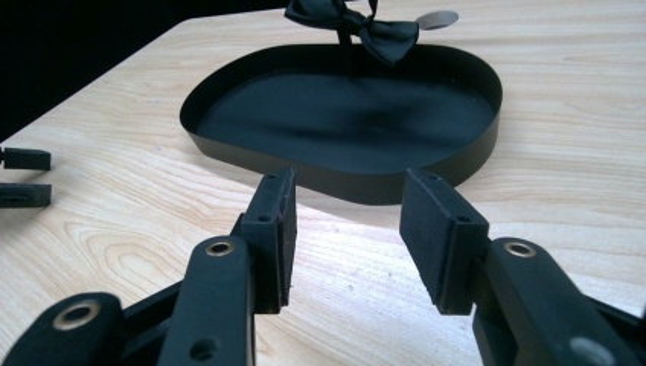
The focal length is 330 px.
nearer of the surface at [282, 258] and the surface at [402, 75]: The surface at [282, 258]
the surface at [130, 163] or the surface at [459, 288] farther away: The surface at [130, 163]
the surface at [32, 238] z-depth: 29.9 centimetres
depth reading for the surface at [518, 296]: 5.6 centimetres
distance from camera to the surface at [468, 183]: 21.0 centimetres
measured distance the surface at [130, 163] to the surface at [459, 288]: 35.6 centimetres
